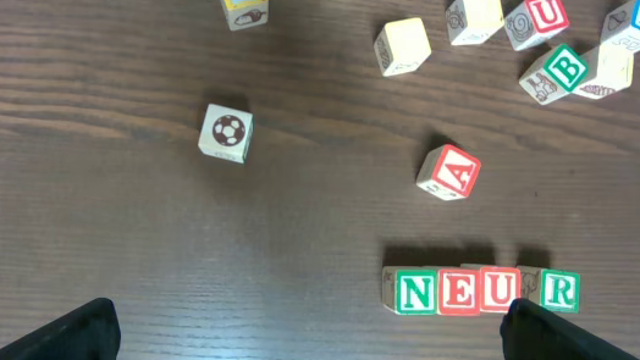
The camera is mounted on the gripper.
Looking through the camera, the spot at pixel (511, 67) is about 0.336 m away.
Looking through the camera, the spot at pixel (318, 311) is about 0.285 m away.
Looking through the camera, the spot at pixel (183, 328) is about 0.270 m away.
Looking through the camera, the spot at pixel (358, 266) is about 0.294 m away.
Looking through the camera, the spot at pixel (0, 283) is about 0.256 m away.
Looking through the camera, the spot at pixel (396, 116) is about 0.314 m away.
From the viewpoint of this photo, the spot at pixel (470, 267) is 0.296 m away.
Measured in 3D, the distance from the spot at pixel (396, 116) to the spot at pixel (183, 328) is 0.221 m.
